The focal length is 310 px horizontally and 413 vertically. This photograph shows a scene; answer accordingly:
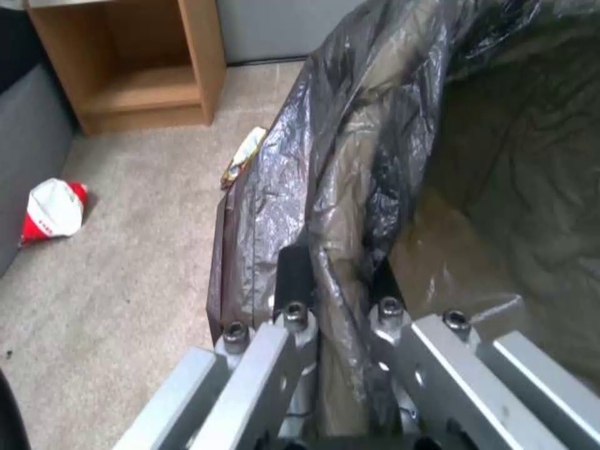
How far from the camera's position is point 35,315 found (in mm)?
590

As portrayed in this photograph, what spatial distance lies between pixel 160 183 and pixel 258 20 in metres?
0.611

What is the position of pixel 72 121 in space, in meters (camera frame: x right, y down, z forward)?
(-0.669, -0.240, 0.903)

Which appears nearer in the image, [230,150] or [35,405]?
[35,405]

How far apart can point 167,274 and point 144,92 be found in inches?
22.39

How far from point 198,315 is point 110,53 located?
0.889m

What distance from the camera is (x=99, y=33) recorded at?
3.293 ft

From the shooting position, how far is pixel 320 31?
114.3 centimetres

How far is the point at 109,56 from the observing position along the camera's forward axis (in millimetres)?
1050

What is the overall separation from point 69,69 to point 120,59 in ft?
0.919

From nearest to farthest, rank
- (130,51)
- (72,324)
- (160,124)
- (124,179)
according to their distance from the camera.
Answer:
(72,324) → (124,179) → (160,124) → (130,51)

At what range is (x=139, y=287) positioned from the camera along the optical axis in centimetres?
62.0

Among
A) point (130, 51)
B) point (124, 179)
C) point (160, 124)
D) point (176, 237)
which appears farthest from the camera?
point (130, 51)

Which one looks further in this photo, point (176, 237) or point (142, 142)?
point (142, 142)

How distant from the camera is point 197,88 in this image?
3.189ft

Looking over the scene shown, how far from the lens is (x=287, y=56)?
1197 millimetres

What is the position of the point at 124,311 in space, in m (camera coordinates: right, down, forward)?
(-0.333, 0.119, 0.588)

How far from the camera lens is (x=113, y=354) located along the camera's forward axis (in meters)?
0.537

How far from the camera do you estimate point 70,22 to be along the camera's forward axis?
883 mm

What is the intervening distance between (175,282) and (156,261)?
6.9cm

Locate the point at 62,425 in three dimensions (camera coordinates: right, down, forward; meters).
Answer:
(-0.365, 0.229, 0.473)

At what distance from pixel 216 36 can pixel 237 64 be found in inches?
5.89

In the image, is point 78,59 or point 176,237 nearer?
point 176,237
